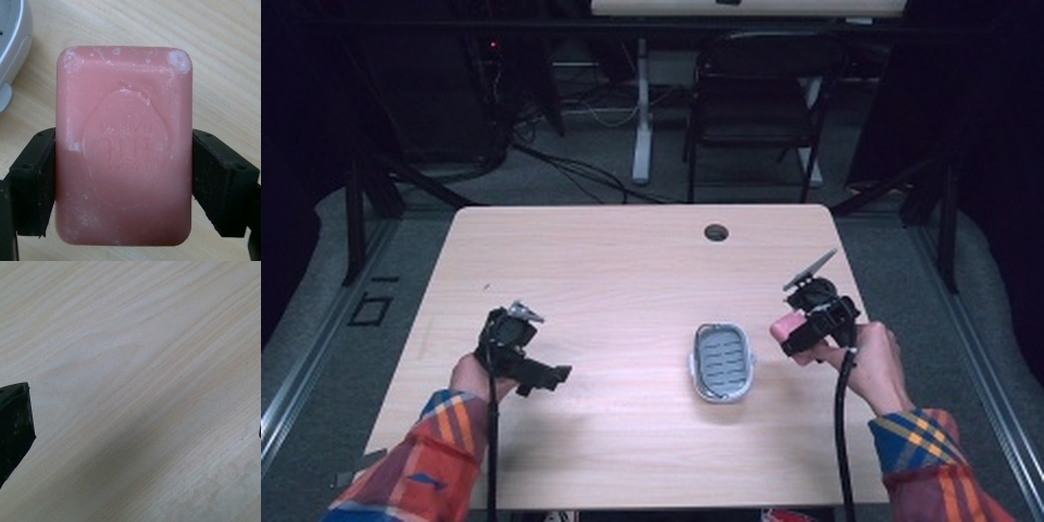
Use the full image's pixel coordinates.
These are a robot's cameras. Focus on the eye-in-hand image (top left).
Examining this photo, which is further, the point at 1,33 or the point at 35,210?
the point at 1,33

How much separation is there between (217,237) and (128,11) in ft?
0.64

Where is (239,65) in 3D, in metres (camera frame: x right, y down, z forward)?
(0.087, -0.052, 0.202)

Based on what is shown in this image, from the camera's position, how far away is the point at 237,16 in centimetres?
20.1

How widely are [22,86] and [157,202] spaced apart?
0.14 m

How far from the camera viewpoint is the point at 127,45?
0.19 meters

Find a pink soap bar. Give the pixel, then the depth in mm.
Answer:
[123,144], 80 mm

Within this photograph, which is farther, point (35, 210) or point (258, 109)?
point (258, 109)

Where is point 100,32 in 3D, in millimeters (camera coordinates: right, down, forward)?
(-24, -77, 182)

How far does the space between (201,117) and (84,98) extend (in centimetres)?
13.9

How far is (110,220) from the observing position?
0.08 meters

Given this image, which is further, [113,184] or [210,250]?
[210,250]

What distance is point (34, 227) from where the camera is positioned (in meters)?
0.07

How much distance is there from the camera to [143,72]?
3.15 inches

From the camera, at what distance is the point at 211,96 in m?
0.20

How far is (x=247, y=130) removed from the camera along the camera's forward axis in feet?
0.67

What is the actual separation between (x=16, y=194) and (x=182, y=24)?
179 millimetres

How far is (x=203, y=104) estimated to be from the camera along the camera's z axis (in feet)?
0.65
